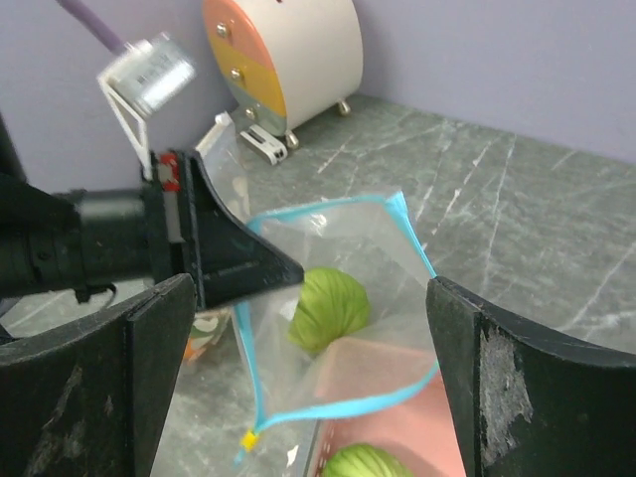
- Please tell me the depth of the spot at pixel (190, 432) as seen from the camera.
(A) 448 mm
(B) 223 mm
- A
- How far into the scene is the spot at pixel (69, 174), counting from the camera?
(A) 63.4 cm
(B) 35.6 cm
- A
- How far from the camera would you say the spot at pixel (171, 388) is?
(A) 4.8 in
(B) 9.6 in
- A
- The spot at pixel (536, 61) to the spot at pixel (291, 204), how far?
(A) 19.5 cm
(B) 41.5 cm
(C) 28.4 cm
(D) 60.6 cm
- B
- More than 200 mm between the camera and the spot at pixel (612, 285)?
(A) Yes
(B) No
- A
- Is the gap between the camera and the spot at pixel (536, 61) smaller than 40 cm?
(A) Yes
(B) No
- B
